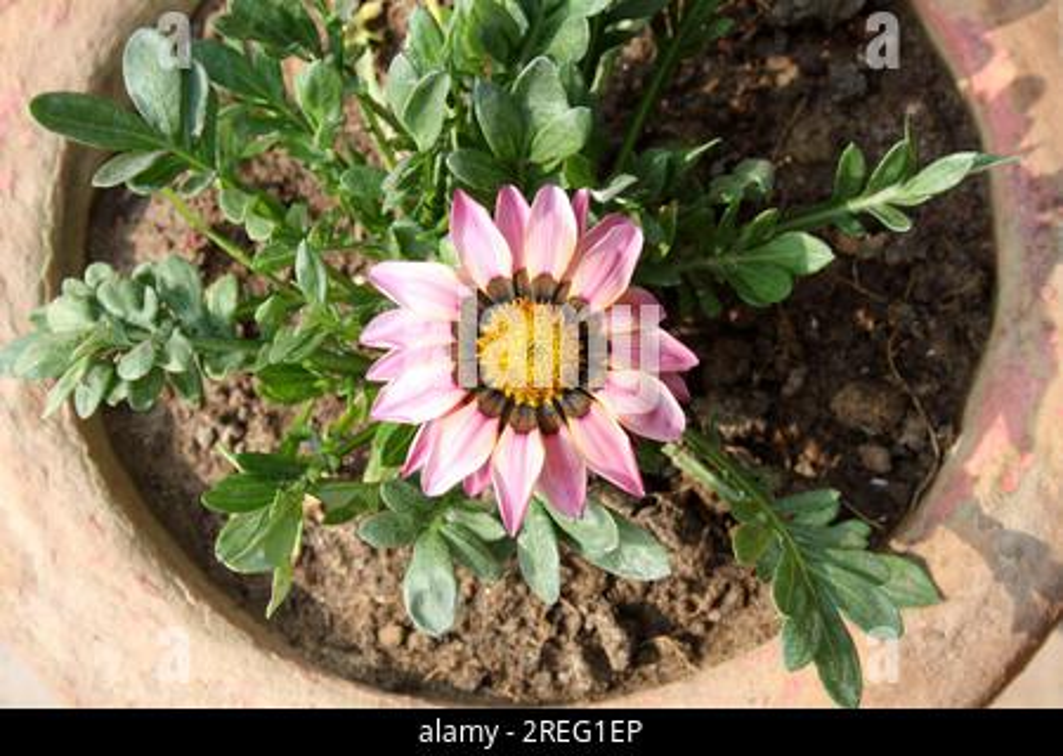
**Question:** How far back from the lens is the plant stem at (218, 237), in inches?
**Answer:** Roughly 22 inches from the viewpoint.

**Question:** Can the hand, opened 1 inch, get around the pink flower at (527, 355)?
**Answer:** no

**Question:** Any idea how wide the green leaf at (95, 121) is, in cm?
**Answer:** Best guess: 1 centimetre.

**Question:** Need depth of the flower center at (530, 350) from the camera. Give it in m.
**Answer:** The camera is 0.45 metres from the flower center at (530, 350).

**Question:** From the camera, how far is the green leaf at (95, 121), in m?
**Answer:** I'd say 0.49 metres.

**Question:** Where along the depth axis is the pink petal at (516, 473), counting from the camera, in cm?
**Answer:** Around 45 centimetres.

